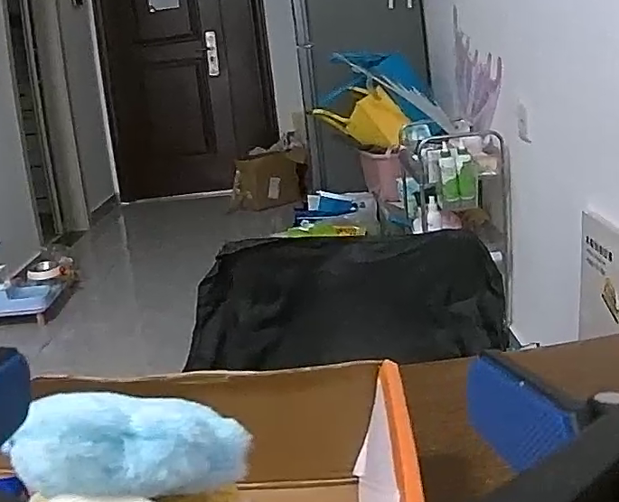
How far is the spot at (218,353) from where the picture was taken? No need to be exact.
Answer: approx. 1.1m
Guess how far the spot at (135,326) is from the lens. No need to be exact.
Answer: approx. 2.6m
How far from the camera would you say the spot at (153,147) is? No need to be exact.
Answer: approx. 4.6m
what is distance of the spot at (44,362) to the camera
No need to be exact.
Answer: approx. 2.3m
